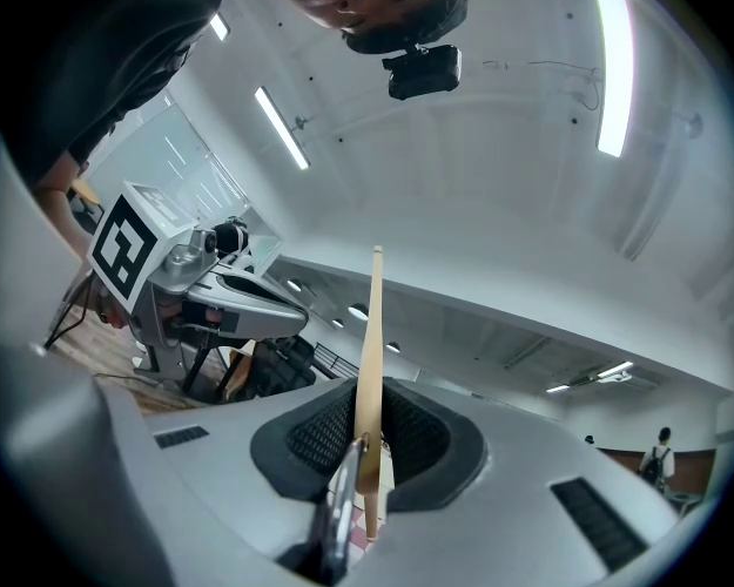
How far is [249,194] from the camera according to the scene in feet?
8.721

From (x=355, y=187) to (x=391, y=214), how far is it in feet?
3.325

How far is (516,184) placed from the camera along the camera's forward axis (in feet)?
5.557

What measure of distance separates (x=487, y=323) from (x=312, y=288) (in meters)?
5.934

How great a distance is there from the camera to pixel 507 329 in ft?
11.976

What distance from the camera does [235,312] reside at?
0.402 ft

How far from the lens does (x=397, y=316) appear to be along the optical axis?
21.212ft

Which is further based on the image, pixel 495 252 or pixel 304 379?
pixel 495 252

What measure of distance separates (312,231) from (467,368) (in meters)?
6.381

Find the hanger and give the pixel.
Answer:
(370,345)

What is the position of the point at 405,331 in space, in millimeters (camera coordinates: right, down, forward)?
(1567, 1551, 7050)

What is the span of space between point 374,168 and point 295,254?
212.3 centimetres

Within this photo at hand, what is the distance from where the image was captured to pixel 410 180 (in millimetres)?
2533

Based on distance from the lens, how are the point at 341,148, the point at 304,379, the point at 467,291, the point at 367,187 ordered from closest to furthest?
the point at 304,379 < the point at 467,291 < the point at 341,148 < the point at 367,187

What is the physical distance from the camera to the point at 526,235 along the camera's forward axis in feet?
5.405

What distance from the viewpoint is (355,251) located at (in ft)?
8.665

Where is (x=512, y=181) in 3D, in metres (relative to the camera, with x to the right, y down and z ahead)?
(1.889, -1.448, 1.690)

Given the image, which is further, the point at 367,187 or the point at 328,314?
the point at 328,314
